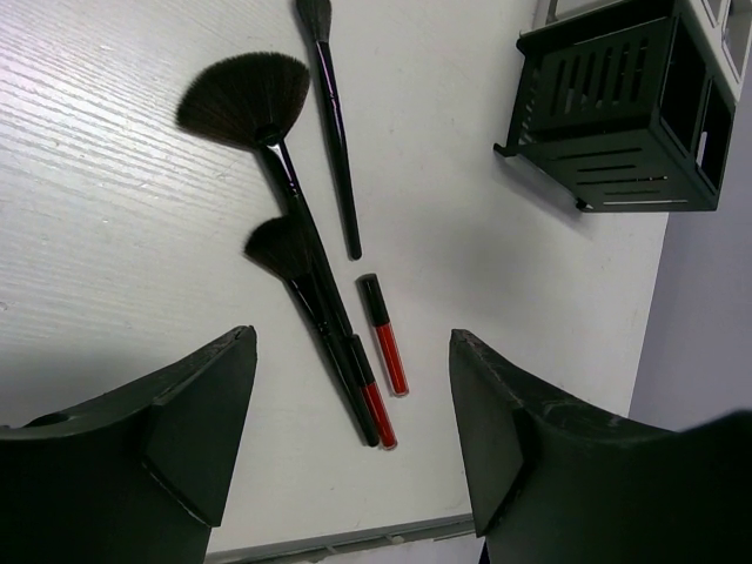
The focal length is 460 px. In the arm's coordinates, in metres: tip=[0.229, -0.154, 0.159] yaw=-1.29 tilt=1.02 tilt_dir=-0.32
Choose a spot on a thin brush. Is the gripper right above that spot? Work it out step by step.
Thin brush: pixel (314, 24)
Where the gripper would land: (185, 296)
Error right in the image ~ 0.079 m
Error up in the image ~ 0.162 m
Image right, in the arm's axes = (cos(yaw), sin(yaw)) = (cos(-1.29), sin(-1.29)) = (0.277, -0.961)
Image up, in the arm's axes = (-sin(yaw), cos(yaw)) = (0.961, 0.277)
Move = error right * image right + error up * image up = 0.079 * (0.277, -0.961) + 0.162 * (0.961, 0.277) = (0.178, -0.031) m
Goal = tip + move = (0.229, -0.154) + (0.178, -0.031) = (0.407, -0.185) m
Length of the move = sqrt(0.178**2 + (-0.031)**2) = 0.181 m
Lined up (within 0.02 m)? 0.181 >= 0.02, so no
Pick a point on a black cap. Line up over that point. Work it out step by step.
Black cap: pixel (369, 287)
Where the gripper would land: (185, 296)
Error right in the image ~ 0.128 m
Error up in the image ~ -0.004 m
Image right, in the arm's axes = (cos(yaw), sin(yaw)) = (cos(-1.29), sin(-1.29)) = (0.277, -0.961)
Image up, in the arm's axes = (-sin(yaw), cos(yaw)) = (0.961, 0.277)
Move = error right * image right + error up * image up = 0.128 * (0.277, -0.961) + (-0.004) * (0.961, 0.277) = (0.032, -0.124) m
Goal = tip + move = (0.229, -0.154) + (0.032, -0.124) = (0.261, -0.278) m
Length of the move = sqrt(0.032**2 + (-0.124)**2) = 0.128 m
Lined up to begin with (within 0.02 m)? 0.128 >= 0.02, so no
